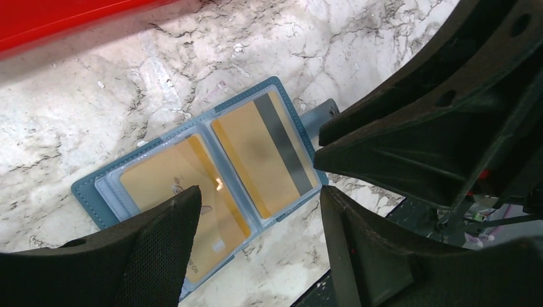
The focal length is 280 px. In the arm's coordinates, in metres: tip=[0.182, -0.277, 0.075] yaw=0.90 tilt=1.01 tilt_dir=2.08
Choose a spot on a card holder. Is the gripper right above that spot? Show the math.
Card holder: pixel (238, 153)
Where the gripper would land: (222, 184)
Gap right in the picture ≈ 0.012 m
Gap up in the picture ≈ 0.022 m
Picture right, in the arm's axes = (cos(yaw), sin(yaw)) = (cos(0.90), sin(0.90)) = (0.622, 0.783)
Picture up, in the arm's axes = (-sin(yaw), cos(yaw)) = (-0.783, 0.622)
Move = gap right × picture right + gap up × picture up = 0.012 × (0.622, 0.783) + 0.022 × (-0.783, 0.622) = (-0.010, 0.023) m
New position = tip + move = (0.182, -0.277) + (-0.010, 0.023) = (0.172, -0.254) m
Distance to move = √((-0.010)² + 0.023²) = 0.025 m
Lined up (within 0.02 m)? 0.025 ≥ 0.02, so no
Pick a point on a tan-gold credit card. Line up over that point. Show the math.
Tan-gold credit card: pixel (262, 146)
Where the gripper would land: (222, 184)
Gap right in the picture ≈ 0.032 m
Gap up in the picture ≈ 0.028 m
Picture right, in the arm's axes = (cos(yaw), sin(yaw)) = (cos(0.90), sin(0.90)) = (0.622, 0.783)
Picture up, in the arm's axes = (-sin(yaw), cos(yaw)) = (-0.783, 0.622)
Move = gap right × picture right + gap up × picture up = 0.032 × (0.622, 0.783) + 0.028 × (-0.783, 0.622) = (-0.002, 0.042) m
New position = tip + move = (0.182, -0.277) + (-0.002, 0.042) = (0.180, -0.235) m
Distance to move = √((-0.002)² + 0.042²) = 0.042 m
Already lined up (within 0.02 m)? 0.042 ≥ 0.02, so no
